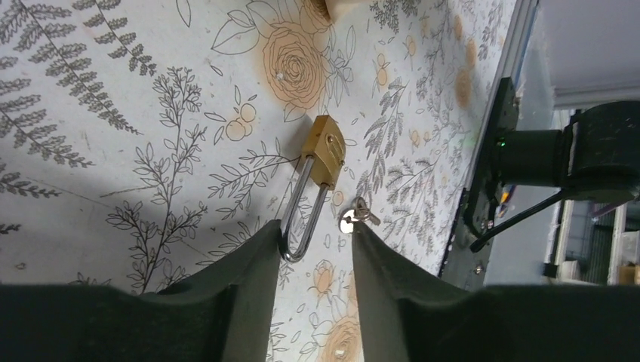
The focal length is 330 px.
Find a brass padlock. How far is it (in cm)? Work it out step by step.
Location: (323, 152)
Opposite edges: (292, 261), (333, 119)
Size in the image = sqrt((333 - 292)^2 + (261 - 119)^2) = 148 px
Physical size: about 7.3 cm
Depth = focal length * physical size / size in the image = 330 * 7.3 / 148 = 16.3 cm
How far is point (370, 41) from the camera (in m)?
0.206
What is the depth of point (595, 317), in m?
0.032
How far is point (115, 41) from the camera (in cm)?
10.6
